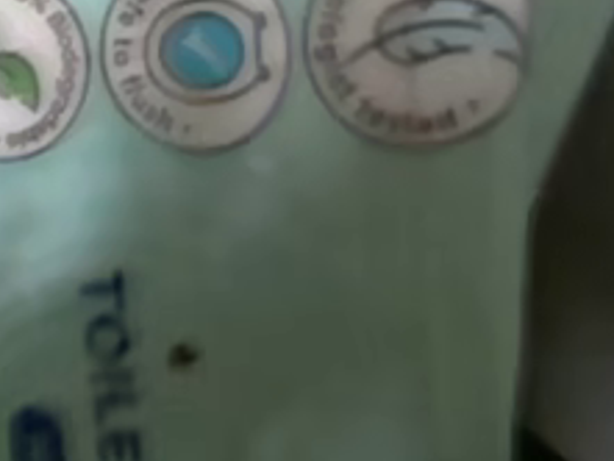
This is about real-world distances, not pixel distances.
<question>Compute the norm of the vector from the spot at <454, 345> to the spot at <248, 437>.</question>
<answer>I'd say 1.6 cm.</answer>
<question>So how far away from us is the spot at <120, 404> in this picture?</question>
<answer>It's roughly 6.3 cm from the lens.</answer>
<question>How far off is the spot at <304, 54> from whoever took this picture?</question>
<answer>The depth is 6.0 cm.</answer>
<question>In terms of distance to the camera, which is greater: the spot at <598, 304> or the spot at <248, 437>?</question>
<answer>Farther: the spot at <598, 304></answer>
<question>Can you tell how far the spot at <90, 65> is from the camera?</question>
<answer>The depth is 5.8 cm.</answer>
<question>i need the depth for the spot at <501, 245></question>
<answer>6.7 cm or so.</answer>
